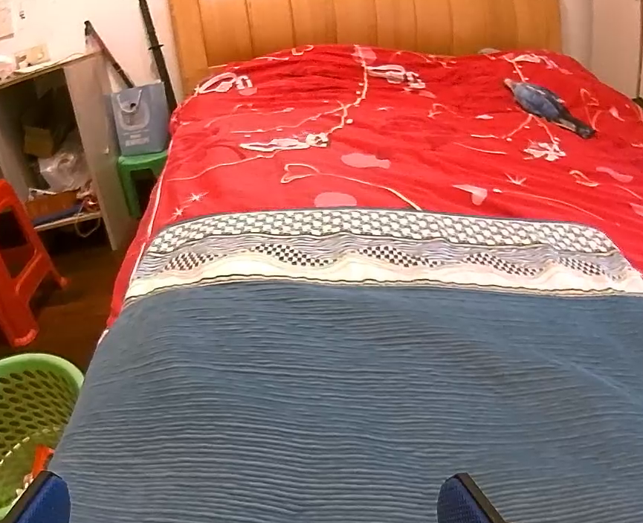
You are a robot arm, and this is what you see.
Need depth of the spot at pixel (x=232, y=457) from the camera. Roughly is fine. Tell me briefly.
Estimated at 28 cm.
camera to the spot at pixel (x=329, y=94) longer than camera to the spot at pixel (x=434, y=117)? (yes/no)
Yes.
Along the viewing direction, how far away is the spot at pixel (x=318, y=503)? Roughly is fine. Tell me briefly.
Estimated at 25 cm.
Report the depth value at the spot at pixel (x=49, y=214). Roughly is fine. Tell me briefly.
About 157 cm.
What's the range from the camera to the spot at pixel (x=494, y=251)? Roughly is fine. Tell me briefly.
54 cm.
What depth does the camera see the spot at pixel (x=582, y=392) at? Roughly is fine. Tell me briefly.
Maybe 33 cm.
